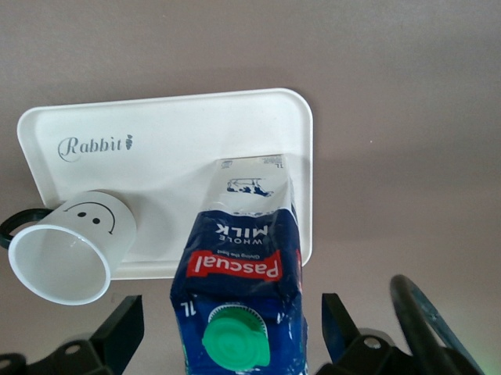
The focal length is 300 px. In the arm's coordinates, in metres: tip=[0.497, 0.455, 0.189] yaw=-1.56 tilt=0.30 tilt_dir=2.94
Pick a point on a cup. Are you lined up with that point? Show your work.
Cup: pixel (66, 250)
Where the gripper would land: (232, 298)
Error right in the image: about -0.194 m
Error up in the image: about -0.064 m (measured in the arm's xy plane; from this camera angle, the point appears above the landing spot)
Image right, in the arm's axes = (cos(yaw), sin(yaw)) = (cos(-1.56), sin(-1.56)) = (0.011, -1.000)
Image up, in the arm's axes = (-sin(yaw), cos(yaw)) = (1.000, 0.011)
Move = error right * image right + error up * image up = -0.194 * (0.011, -1.000) + (-0.064) * (1.000, 0.011) = (-0.066, 0.193) m
New position = tip + move = (0.497, 0.455) + (-0.066, 0.193) = (0.431, 0.648) m
Distance to move = sqrt((-0.066)^2 + 0.193^2) = 0.204 m
Lined up (within 0.02 m)? 0.204 >= 0.02, so no
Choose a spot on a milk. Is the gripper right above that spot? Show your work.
Milk: pixel (239, 297)
Where the gripper would land: (232, 298)
Error right in the image: about 0.005 m
Error up in the image: about 0.008 m
Image right, in the arm's axes = (cos(yaw), sin(yaw)) = (cos(-1.56), sin(-1.56)) = (0.011, -1.000)
Image up, in the arm's axes = (-sin(yaw), cos(yaw)) = (1.000, 0.011)
Move = error right * image right + error up * image up = 0.005 * (0.011, -1.000) + 0.008 * (1.000, 0.011) = (0.008, -0.005) m
New position = tip + move = (0.497, 0.455) + (0.008, -0.005) = (0.505, 0.450) m
Distance to move = sqrt(0.008^2 + (-0.005)^2) = 0.009 m
Lined up (within 0.02 m)? 0.009 < 0.02, so yes
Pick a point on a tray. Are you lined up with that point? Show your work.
Tray: pixel (165, 133)
Where the gripper would land: (232, 298)
Error right in the image: about -0.089 m
Error up in the image: about 0.049 m
Image right, in the arm's axes = (cos(yaw), sin(yaw)) = (cos(-1.56), sin(-1.56)) = (0.011, -1.000)
Image up, in the arm's axes = (-sin(yaw), cos(yaw)) = (1.000, 0.011)
Move = error right * image right + error up * image up = -0.089 * (0.011, -1.000) + 0.049 * (1.000, 0.011) = (0.048, 0.090) m
New position = tip + move = (0.497, 0.455) + (0.048, 0.090) = (0.545, 0.545) m
Distance to move = sqrt(0.048^2 + 0.090^2) = 0.102 m
Lined up (within 0.02 m)? 0.102 >= 0.02, so no
